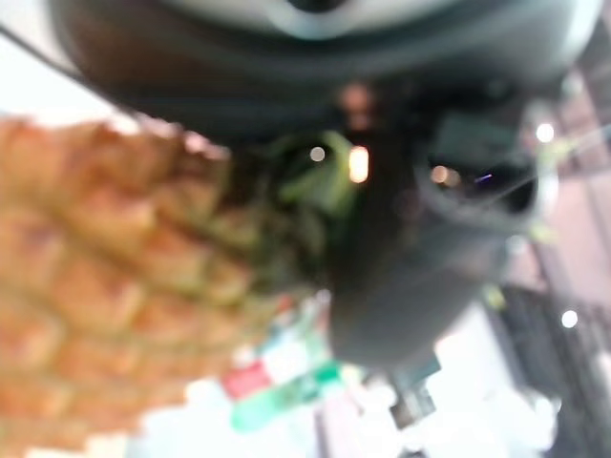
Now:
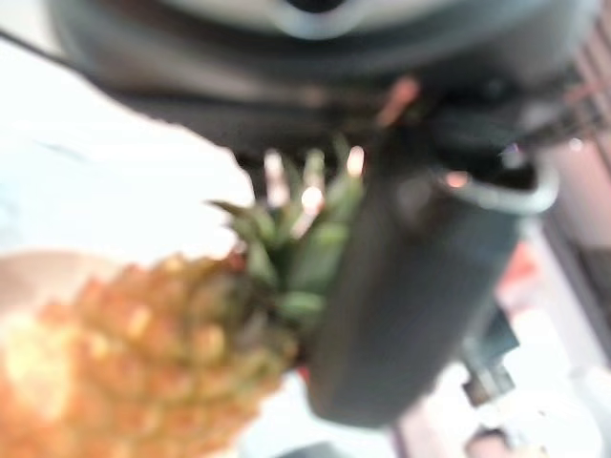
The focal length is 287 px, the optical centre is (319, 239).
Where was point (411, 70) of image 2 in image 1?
on the gripper
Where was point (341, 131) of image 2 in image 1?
on the gripper
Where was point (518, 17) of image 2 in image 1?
on the gripper
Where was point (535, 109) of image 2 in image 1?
on the gripper
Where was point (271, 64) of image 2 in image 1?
on the gripper
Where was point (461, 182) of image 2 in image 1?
on the gripper
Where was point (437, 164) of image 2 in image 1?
on the gripper
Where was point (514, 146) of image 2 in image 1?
on the gripper
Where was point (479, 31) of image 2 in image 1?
on the gripper
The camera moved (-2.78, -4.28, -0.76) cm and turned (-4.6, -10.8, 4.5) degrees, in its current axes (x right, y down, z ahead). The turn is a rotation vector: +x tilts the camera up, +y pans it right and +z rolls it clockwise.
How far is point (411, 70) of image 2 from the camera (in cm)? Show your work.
Match in image 1: it moves with the camera, so can't triangulate
Depth by eye: about 4.7 cm
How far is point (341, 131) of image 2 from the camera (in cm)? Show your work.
Match in image 1: it moves with the camera, so can't triangulate
Depth by eye: about 6.0 cm
